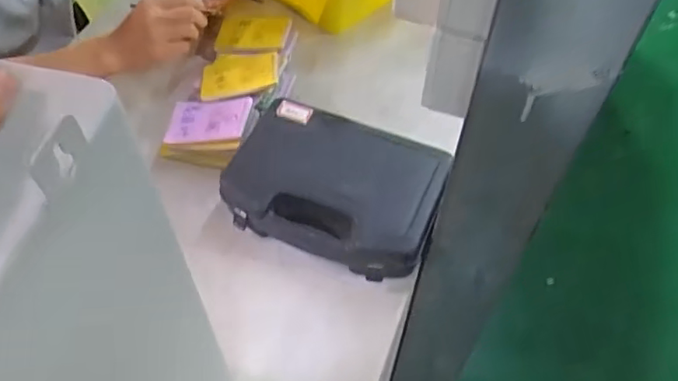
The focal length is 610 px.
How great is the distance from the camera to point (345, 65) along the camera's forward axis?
930 mm

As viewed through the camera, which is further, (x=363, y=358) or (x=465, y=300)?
(x=465, y=300)

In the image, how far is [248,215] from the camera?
707mm

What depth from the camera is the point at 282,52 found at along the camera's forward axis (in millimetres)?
884

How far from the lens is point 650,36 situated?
2.343 meters

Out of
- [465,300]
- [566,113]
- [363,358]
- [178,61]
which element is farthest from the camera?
[178,61]

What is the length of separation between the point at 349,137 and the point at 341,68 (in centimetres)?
20.0

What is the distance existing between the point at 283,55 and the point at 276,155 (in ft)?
0.655

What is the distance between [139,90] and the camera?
2.926ft

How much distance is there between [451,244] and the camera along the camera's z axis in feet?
2.181

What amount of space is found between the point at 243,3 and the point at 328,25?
0.142 metres

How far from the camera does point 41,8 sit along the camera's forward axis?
3.560 feet

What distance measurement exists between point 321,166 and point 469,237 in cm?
20.3

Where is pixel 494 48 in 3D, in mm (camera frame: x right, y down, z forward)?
(118, -108, 462)

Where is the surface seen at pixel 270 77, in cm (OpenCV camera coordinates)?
(-9.2, -15.3, 82.5)

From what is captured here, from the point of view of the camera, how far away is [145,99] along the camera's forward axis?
885mm

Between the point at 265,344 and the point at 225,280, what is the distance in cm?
8.9

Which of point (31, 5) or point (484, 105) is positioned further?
point (31, 5)

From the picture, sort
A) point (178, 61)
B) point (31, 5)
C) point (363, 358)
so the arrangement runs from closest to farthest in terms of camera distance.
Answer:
point (363, 358), point (178, 61), point (31, 5)

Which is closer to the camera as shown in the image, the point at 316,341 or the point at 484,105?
the point at 484,105

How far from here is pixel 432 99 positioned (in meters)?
0.526

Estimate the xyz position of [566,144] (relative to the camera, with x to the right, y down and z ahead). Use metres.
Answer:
(0.186, -0.038, 0.498)

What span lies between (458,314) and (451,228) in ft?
0.590
